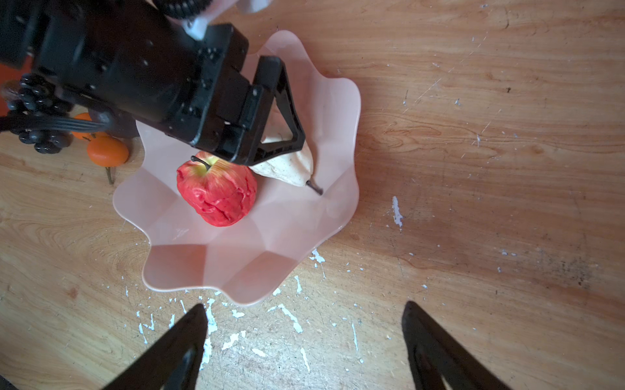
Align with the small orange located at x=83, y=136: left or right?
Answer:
left
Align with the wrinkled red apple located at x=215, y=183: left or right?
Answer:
left
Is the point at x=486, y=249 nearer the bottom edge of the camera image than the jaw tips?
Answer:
no
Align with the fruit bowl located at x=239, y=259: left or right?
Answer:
left
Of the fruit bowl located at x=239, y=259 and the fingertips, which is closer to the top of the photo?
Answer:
the fruit bowl located at x=239, y=259
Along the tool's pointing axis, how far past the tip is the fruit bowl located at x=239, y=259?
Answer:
9.9 centimeters
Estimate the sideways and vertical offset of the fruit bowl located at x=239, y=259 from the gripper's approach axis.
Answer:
left 6.0 centimeters, down 6.5 centimeters
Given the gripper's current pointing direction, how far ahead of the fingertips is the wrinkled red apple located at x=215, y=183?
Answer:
11.3 centimeters
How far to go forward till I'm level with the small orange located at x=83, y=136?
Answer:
25.4 centimeters
